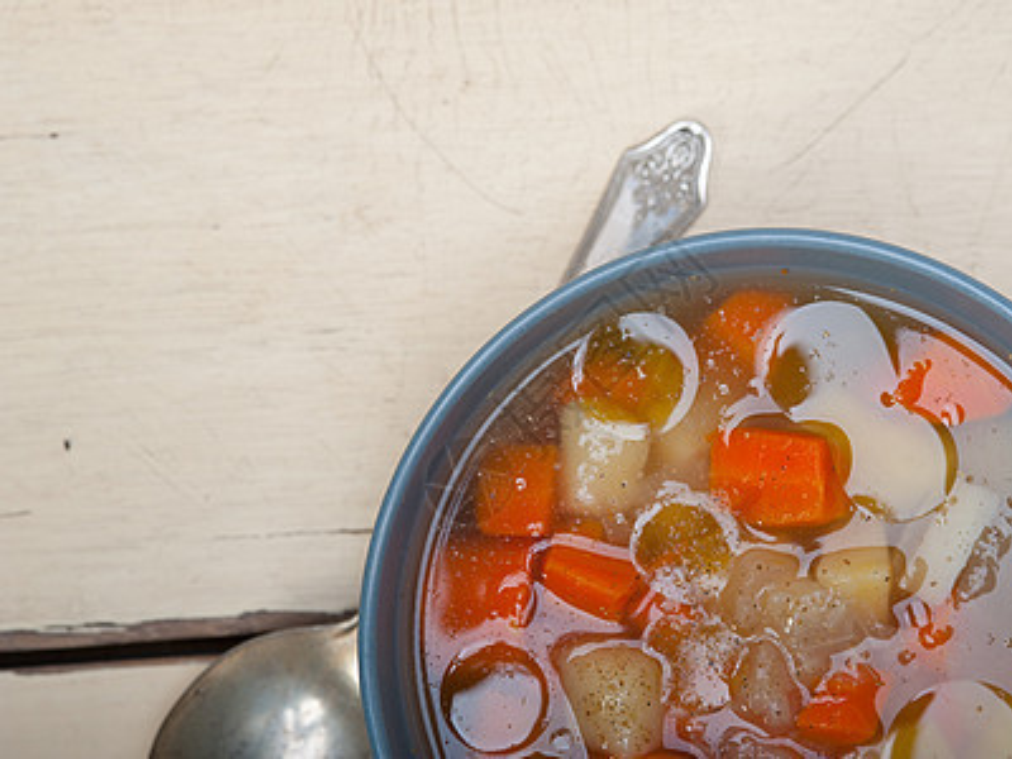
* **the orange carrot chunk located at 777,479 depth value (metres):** 0.328
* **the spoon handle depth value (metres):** 0.368
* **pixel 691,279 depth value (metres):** 0.332
